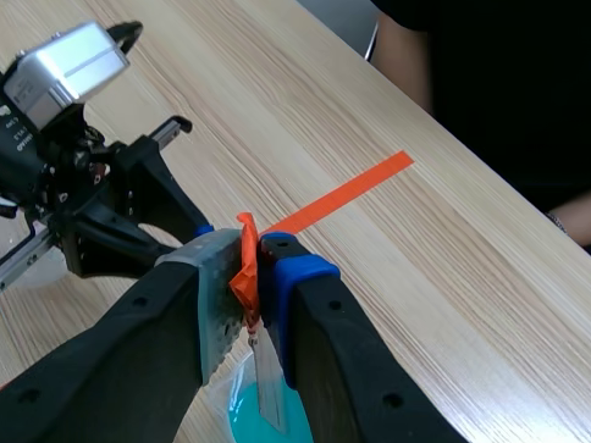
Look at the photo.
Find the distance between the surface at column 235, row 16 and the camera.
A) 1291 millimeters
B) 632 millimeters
B
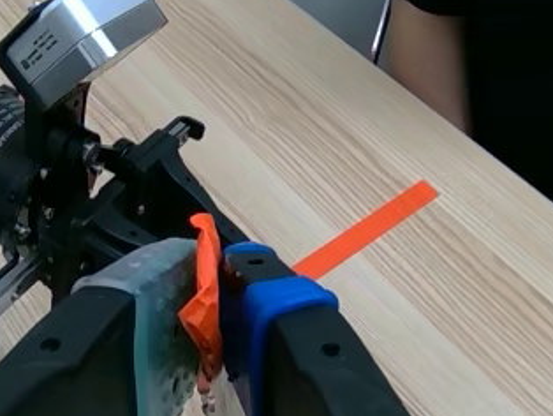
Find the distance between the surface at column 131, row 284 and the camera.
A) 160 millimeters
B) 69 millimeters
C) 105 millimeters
C
